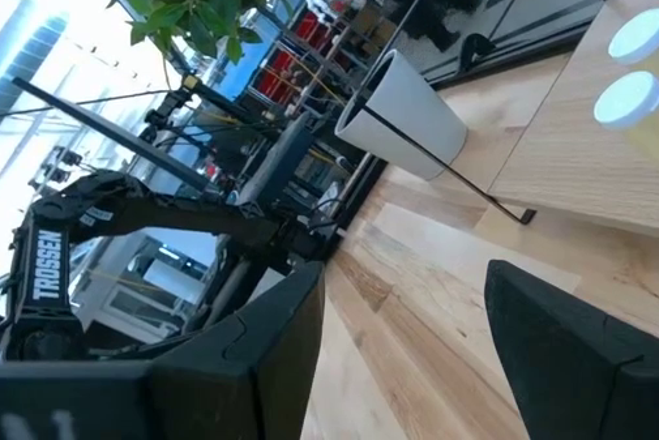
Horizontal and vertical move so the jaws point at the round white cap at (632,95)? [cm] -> 10.3cm right, then 3.8cm up.
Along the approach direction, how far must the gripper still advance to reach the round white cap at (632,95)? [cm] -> 9.1cm.
